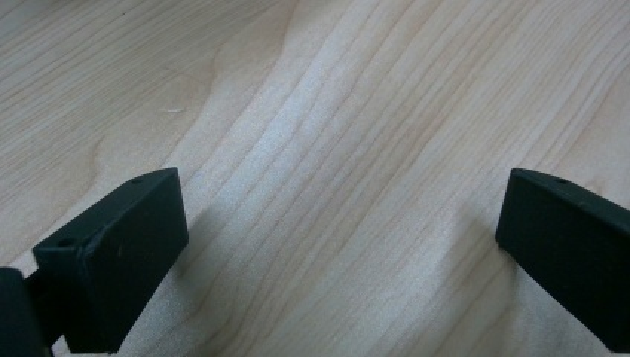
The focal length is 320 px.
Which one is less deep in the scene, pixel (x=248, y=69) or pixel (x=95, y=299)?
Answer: pixel (x=95, y=299)
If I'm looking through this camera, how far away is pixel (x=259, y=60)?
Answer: roughly 0.139 meters
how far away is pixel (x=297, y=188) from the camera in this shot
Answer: roughly 0.115 meters
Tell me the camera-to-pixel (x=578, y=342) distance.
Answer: roughly 0.094 meters
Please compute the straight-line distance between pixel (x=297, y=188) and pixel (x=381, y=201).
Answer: roughly 0.030 meters
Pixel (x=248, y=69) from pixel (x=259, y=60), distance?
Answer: roughly 0.006 meters
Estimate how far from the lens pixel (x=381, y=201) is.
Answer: roughly 0.113 meters
